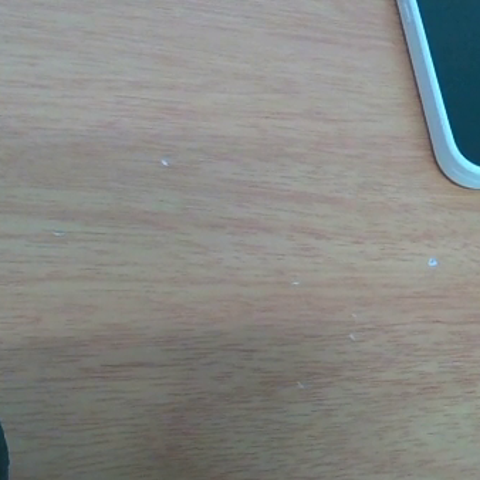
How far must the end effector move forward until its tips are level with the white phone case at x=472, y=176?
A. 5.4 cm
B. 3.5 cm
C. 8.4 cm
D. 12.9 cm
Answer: D. 12.9 cm
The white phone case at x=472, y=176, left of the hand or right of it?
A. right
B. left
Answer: A. right
